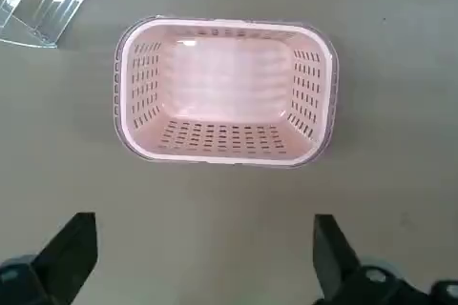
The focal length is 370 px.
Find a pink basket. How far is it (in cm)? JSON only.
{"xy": [230, 91], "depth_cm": 67.1}
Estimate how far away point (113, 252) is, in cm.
72.9
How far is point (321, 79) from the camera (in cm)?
51.7
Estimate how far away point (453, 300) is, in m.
0.086
